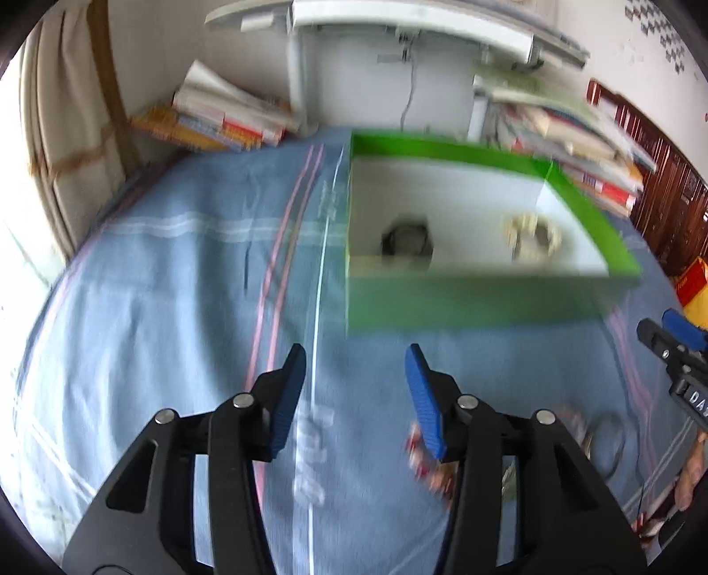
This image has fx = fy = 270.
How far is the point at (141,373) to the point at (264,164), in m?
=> 0.322 m.
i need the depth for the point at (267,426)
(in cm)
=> 6.8 cm.
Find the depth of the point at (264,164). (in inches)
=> 14.3 in.
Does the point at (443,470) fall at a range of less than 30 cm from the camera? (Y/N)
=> Y.
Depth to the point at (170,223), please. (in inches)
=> 11.2 in.
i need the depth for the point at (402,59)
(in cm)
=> 38.9 cm.
